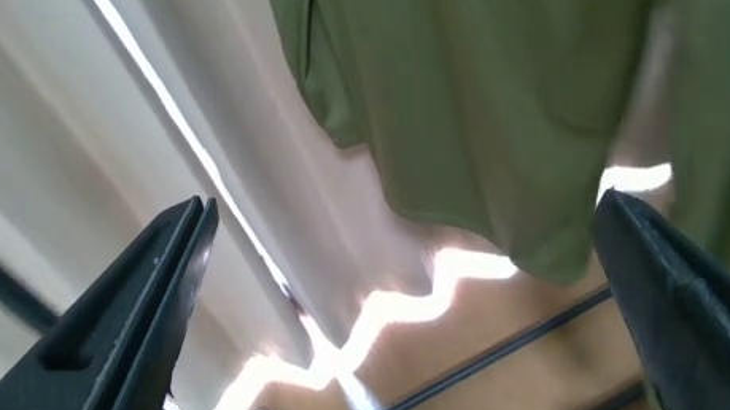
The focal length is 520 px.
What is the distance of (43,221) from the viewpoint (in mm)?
585

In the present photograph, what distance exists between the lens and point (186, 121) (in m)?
0.585

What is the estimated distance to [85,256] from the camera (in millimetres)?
631

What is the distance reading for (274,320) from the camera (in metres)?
0.792

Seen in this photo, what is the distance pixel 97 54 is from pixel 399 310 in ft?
2.145

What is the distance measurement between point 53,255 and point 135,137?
0.185 metres

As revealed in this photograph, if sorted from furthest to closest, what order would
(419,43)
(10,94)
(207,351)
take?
(207,351), (10,94), (419,43)

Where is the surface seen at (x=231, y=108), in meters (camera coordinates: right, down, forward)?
(-0.154, -0.111, 0.606)

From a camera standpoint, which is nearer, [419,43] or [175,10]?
[419,43]

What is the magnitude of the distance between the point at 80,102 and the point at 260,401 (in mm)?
597

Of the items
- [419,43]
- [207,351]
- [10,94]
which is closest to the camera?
[419,43]

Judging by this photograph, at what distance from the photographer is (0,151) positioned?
53.0cm

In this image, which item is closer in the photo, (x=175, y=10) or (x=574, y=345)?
(x=175, y=10)

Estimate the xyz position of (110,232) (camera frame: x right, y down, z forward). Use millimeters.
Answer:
(-308, 34, 624)

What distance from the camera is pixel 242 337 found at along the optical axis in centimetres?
79.2

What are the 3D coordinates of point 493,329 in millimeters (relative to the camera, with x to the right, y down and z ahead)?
(224, 217, 893)

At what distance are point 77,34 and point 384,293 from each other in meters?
0.635

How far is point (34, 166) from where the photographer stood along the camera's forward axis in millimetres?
551

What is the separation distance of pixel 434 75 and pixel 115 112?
0.358 meters

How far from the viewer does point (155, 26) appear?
523mm

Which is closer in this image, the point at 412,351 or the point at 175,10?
the point at 175,10

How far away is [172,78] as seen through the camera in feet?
1.822

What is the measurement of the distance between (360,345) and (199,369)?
28.0 centimetres
